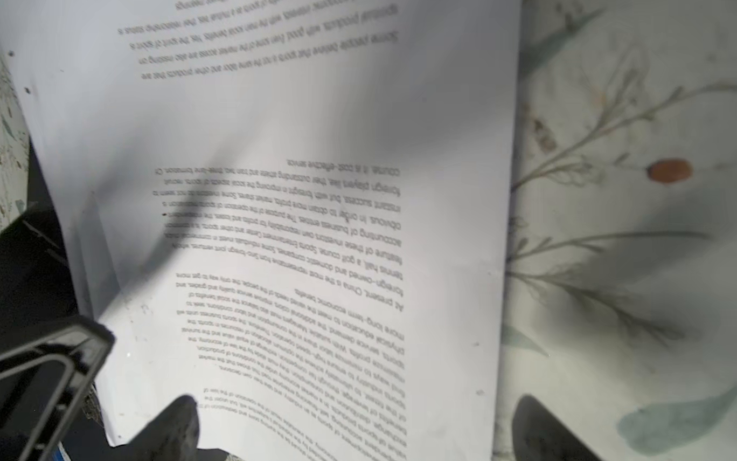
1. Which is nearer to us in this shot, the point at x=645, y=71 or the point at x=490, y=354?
The point at x=645, y=71
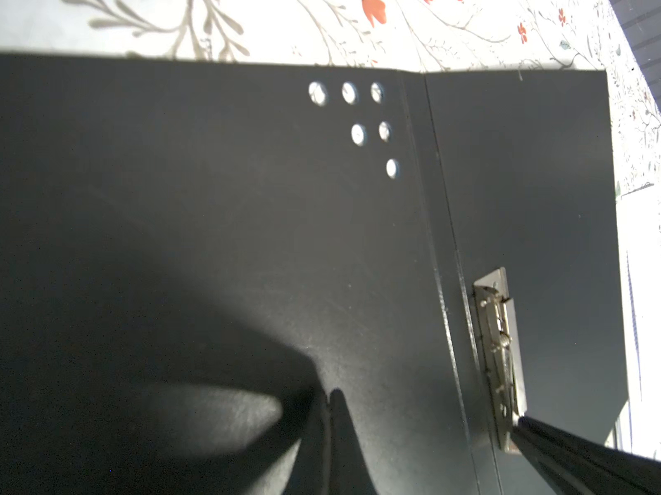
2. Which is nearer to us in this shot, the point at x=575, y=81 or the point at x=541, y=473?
The point at x=541, y=473
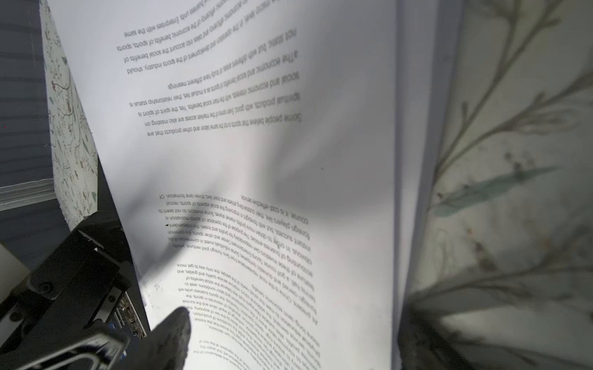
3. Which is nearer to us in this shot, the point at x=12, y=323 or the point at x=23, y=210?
The point at x=12, y=323
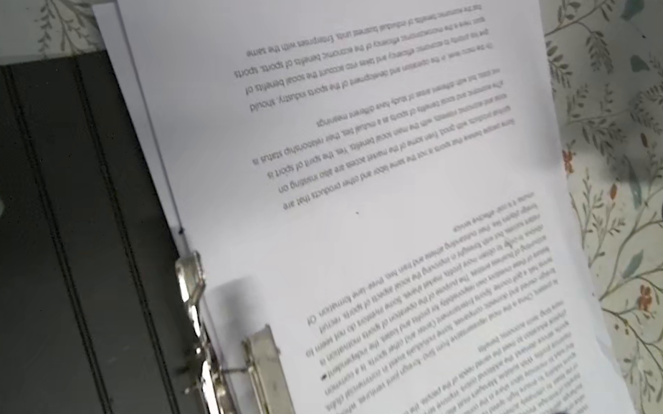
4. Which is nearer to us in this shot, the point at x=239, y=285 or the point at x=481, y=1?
The point at x=239, y=285
